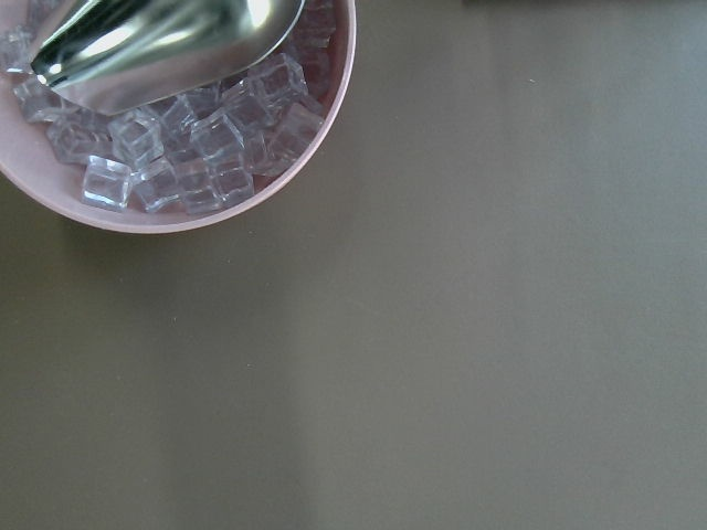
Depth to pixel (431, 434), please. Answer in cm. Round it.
It's about 34 cm away.

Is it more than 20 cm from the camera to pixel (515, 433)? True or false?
true

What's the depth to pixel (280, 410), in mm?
Around 338 mm.

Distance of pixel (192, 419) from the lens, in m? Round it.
Somewhere near 0.34 m.

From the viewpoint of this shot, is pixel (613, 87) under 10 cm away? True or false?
false

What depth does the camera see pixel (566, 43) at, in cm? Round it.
Around 34 cm.

